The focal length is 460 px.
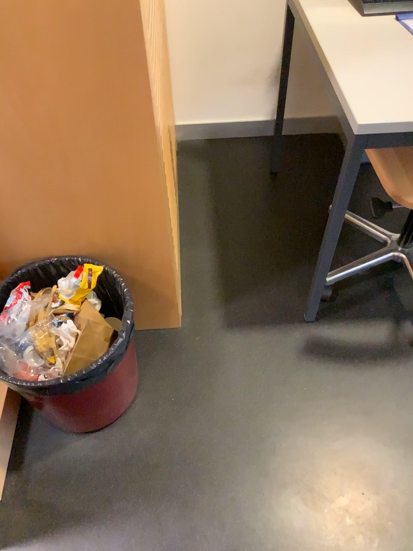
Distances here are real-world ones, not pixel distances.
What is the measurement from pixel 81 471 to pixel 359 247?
3.81 feet

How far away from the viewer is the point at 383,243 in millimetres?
1603

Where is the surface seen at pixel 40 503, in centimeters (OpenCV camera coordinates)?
(-42, 59, 115)

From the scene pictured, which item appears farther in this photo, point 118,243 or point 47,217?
point 118,243

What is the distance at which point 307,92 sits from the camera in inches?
77.4

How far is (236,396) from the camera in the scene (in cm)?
132

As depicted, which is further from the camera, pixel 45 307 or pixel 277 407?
pixel 277 407

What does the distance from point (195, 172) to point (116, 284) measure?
3.09ft

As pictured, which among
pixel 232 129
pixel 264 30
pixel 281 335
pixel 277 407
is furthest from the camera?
pixel 232 129

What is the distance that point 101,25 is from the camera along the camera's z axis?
76 cm

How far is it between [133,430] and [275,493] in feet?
1.35

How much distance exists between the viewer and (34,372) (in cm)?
108

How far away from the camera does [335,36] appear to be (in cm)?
116

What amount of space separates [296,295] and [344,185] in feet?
1.89

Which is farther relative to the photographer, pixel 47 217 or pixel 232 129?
pixel 232 129

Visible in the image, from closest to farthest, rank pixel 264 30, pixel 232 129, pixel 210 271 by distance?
pixel 210 271 < pixel 264 30 < pixel 232 129

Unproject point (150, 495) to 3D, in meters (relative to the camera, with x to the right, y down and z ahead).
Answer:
(-0.14, 0.57, 1.16)

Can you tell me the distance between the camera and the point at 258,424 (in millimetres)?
1267

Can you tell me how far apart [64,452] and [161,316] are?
469mm

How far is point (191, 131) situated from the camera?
210 centimetres

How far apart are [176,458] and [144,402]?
0.19 metres

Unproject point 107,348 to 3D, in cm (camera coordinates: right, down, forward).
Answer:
(-24, 19, 112)

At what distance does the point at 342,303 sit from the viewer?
152 centimetres
